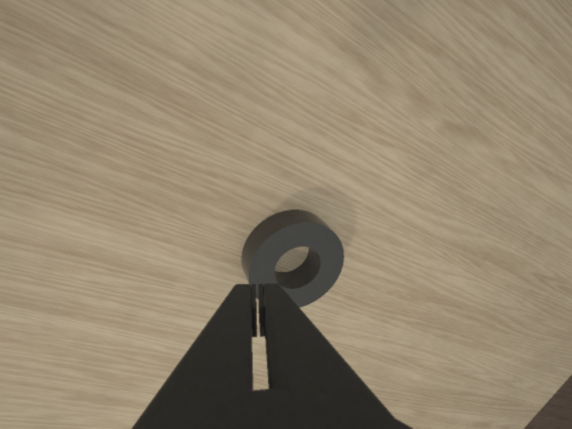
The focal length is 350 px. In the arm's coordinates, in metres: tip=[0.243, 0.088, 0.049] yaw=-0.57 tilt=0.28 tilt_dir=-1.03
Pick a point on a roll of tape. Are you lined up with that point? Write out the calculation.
Roll of tape: pixel (288, 237)
Where the gripper would land: (214, 198)
Error right in the image ~ 0.042 m
Error up in the image ~ -0.024 m
Image right, in the arm's axes = (cos(yaw), sin(yaw)) = (cos(-0.57), sin(-0.57)) = (0.842, -0.540)
Image up, in the arm's axes = (-sin(yaw), cos(yaw)) = (0.540, 0.842)
Move = error right * image right + error up * image up = 0.042 * (0.842, -0.540) + (-0.024) * (0.540, 0.842) = (0.022, -0.043) m
Goal = tip + move = (0.243, 0.088) + (0.022, -0.043) = (0.265, 0.045) m
Length of the move = sqrt(0.022**2 + (-0.043)**2) = 0.048 m
Lined up (within 0.02 m)? 0.048 >= 0.02, so no
